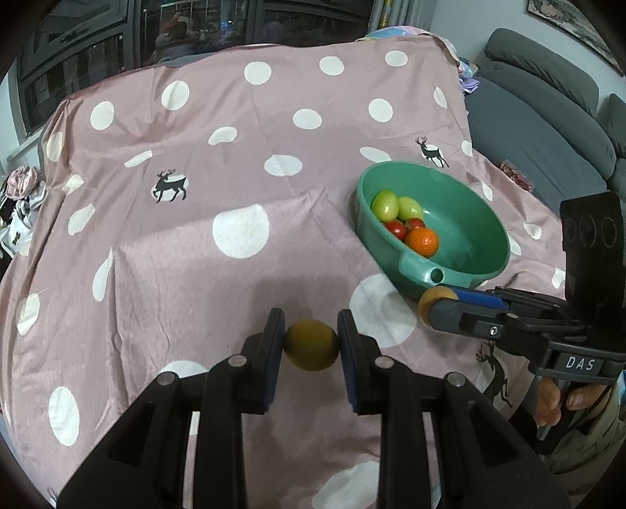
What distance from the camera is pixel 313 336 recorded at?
0.107m

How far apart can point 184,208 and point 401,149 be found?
0.493 metres

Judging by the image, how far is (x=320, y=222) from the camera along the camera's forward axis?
0.283m

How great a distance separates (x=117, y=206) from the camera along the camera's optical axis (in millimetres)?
290

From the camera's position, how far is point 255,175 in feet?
1.232

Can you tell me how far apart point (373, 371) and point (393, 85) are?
2.295 ft

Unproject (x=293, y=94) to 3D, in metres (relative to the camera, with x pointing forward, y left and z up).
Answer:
(0.496, 0.051, 0.398)

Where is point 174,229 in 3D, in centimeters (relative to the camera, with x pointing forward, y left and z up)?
(24.6, 16.3, 3.1)

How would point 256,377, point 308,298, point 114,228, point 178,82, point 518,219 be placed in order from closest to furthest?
1. point 256,377
2. point 308,298
3. point 114,228
4. point 178,82
5. point 518,219

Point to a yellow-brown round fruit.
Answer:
[311,345]

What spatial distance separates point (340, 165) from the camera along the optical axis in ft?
1.388

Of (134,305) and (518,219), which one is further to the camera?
(518,219)

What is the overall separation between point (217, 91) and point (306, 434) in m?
0.632

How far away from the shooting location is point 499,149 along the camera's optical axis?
52.5 centimetres

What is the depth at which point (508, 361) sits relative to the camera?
205 mm

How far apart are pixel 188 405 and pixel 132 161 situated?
21.24 inches

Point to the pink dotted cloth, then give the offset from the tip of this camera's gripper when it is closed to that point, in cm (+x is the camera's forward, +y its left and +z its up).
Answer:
(196, 255), offset (12.1, 13.5, 3.6)

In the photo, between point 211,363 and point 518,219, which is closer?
point 211,363

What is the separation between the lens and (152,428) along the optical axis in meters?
0.041
